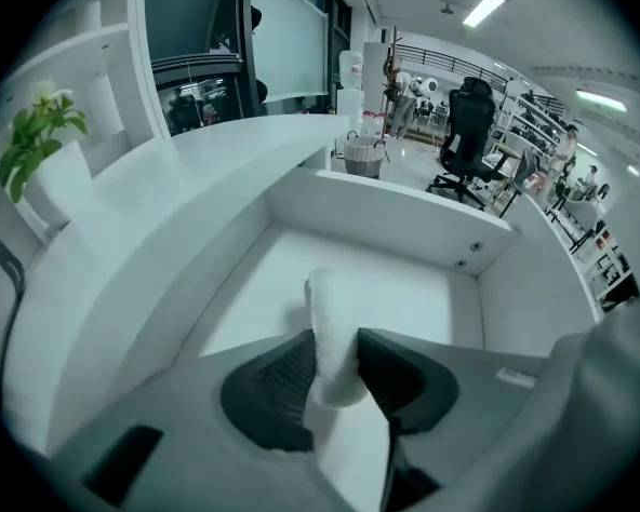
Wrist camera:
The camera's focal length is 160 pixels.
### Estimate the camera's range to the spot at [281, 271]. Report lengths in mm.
Around 177 millimetres.

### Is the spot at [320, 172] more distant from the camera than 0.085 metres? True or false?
True.

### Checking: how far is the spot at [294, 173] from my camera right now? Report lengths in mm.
Around 157 millimetres.

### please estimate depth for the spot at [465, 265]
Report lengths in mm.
Around 153 millimetres.

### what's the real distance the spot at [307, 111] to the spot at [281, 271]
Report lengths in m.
Around 2.385 metres.

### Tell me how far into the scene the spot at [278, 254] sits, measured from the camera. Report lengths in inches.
Around 7.5 inches.

